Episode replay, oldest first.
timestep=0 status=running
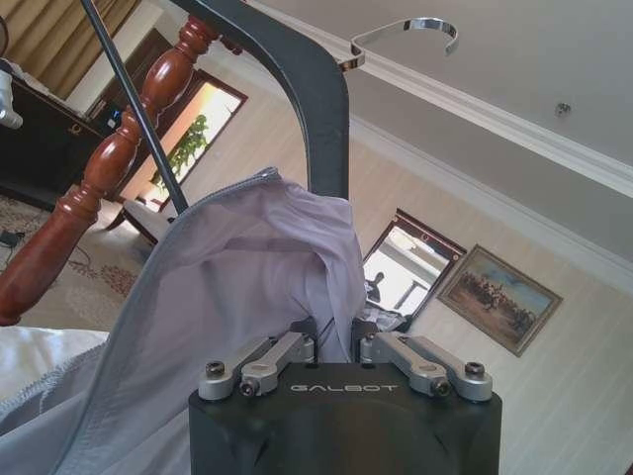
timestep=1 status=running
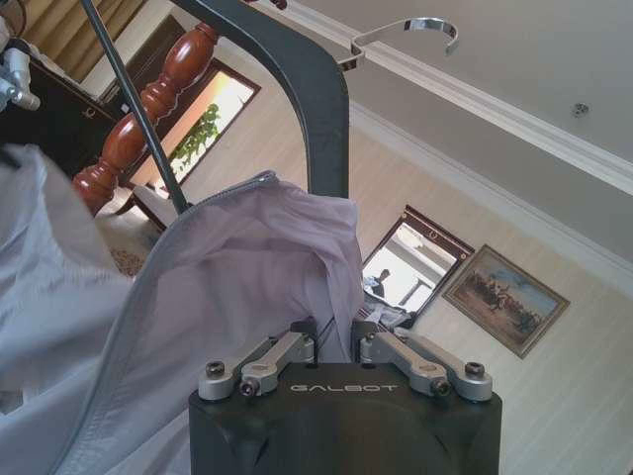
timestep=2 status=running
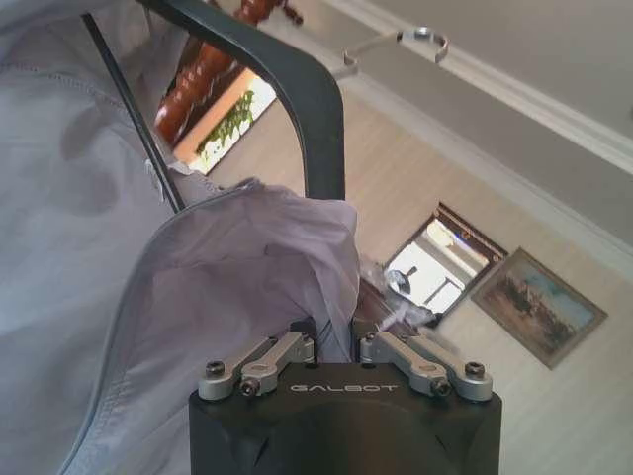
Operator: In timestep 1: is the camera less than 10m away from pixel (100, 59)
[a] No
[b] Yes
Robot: [b]
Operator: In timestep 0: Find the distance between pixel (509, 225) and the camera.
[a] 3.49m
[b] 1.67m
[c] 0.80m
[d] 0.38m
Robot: [a]
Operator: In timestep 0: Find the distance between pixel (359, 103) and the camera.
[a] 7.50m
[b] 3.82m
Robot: [b]
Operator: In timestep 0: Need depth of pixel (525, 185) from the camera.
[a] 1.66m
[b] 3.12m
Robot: [b]
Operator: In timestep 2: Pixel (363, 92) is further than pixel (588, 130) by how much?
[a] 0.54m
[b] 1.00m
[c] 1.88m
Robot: [c]
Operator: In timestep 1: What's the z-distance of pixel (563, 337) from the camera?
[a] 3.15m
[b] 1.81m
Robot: [a]
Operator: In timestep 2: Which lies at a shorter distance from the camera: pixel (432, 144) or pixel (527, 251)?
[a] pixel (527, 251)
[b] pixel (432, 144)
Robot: [a]
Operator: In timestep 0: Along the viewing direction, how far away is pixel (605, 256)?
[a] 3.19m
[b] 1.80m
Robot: [a]
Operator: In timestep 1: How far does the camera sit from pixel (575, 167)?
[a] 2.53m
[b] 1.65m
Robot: [a]
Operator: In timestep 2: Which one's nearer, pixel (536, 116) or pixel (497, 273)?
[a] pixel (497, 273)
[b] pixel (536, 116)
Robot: [b]
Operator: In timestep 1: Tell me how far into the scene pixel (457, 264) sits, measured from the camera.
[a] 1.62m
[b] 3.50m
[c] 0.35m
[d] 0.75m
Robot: [b]
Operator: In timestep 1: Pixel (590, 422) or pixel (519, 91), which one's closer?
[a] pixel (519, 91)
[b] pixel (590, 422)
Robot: [a]
